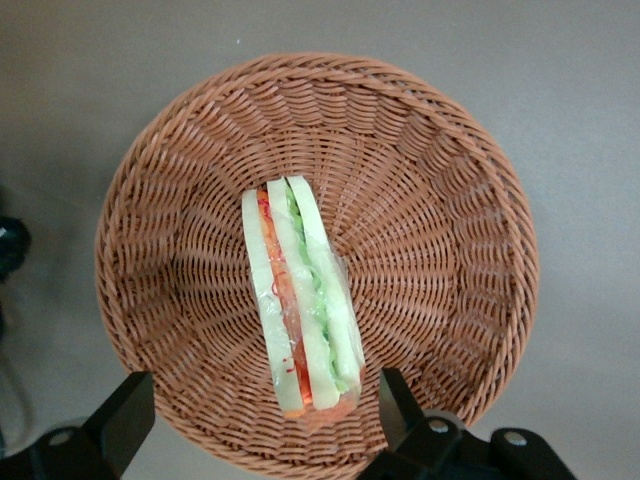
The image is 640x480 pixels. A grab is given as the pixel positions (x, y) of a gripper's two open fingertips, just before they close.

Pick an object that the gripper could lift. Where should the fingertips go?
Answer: [[247, 314], [362, 280]]

